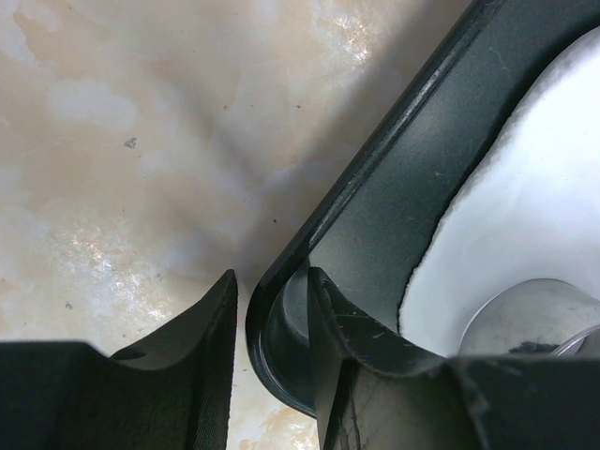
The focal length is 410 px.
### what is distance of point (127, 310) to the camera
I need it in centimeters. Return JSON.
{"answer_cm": 14.6}

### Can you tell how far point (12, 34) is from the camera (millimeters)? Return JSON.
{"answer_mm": 111}

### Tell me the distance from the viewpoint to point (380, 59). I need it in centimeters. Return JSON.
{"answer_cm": 13.8}

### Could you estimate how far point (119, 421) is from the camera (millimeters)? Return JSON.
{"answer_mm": 40}

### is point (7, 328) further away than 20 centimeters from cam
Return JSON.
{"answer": false}

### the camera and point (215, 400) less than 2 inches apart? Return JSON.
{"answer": false}

